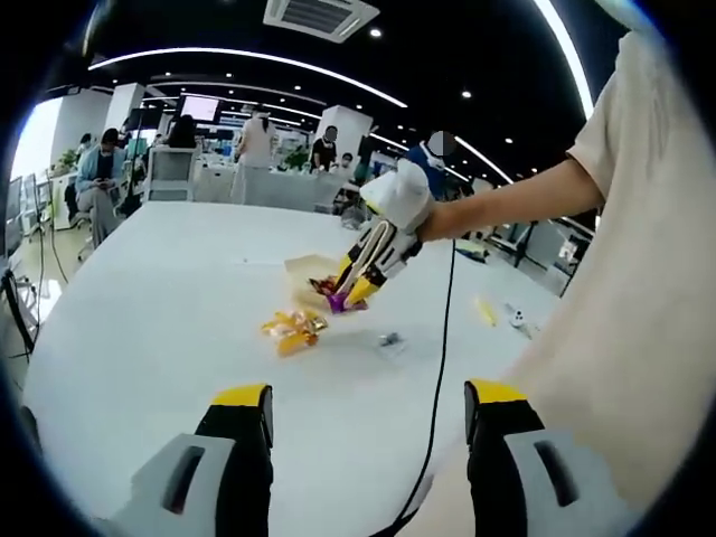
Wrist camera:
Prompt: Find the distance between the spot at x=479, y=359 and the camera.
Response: 18in.

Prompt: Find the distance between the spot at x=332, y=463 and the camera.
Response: 8in.

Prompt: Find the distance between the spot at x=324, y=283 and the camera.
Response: 21in.

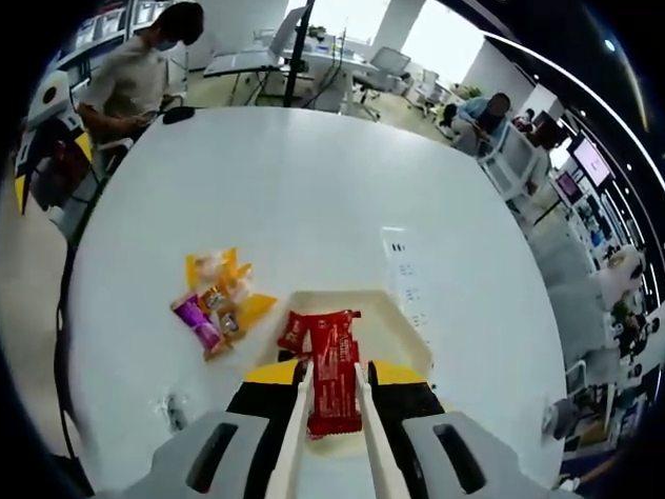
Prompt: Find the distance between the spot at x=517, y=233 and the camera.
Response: 22in.

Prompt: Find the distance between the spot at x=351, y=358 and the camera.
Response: 5in.

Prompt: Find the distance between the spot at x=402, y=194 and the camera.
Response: 18in.

